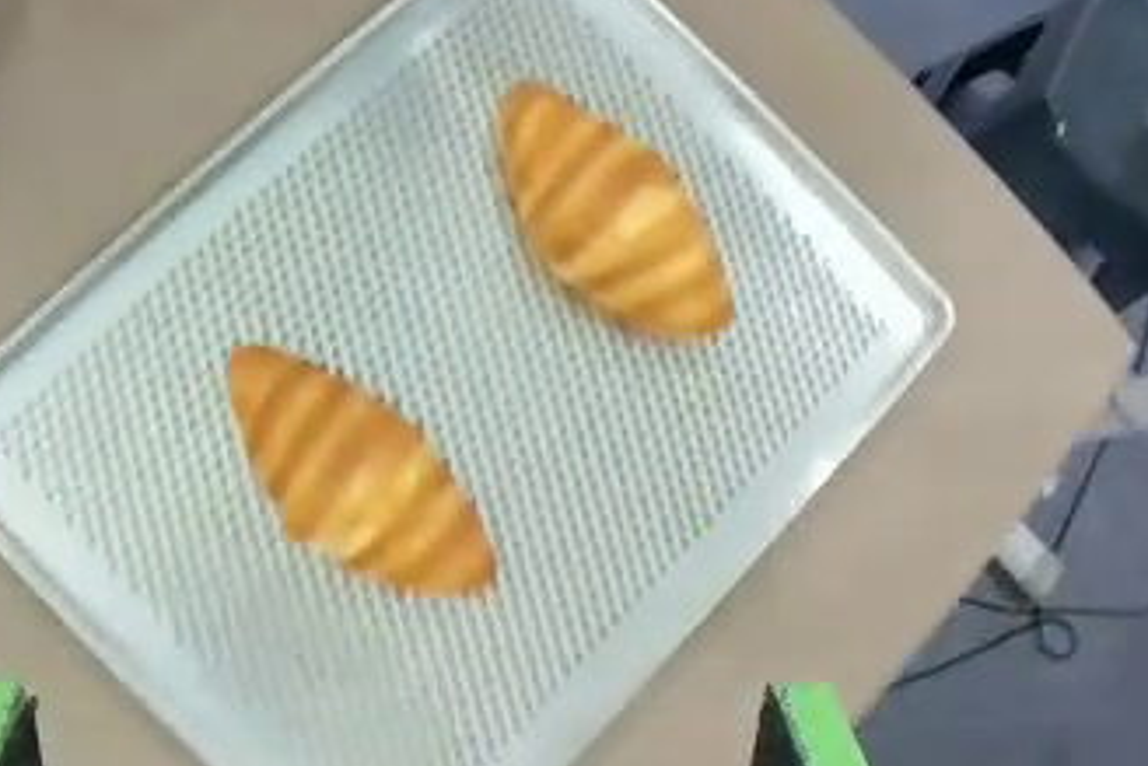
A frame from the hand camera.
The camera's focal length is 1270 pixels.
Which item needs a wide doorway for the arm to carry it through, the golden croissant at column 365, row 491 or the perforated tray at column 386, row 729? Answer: The perforated tray
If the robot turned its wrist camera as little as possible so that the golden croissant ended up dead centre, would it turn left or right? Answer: Left
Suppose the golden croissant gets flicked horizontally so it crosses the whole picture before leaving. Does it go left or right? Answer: Right
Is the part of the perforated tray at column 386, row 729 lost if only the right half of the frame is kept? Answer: Yes
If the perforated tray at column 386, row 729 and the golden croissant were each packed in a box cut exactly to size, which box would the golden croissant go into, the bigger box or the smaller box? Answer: The smaller box
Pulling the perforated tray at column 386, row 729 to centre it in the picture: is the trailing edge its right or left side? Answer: Left
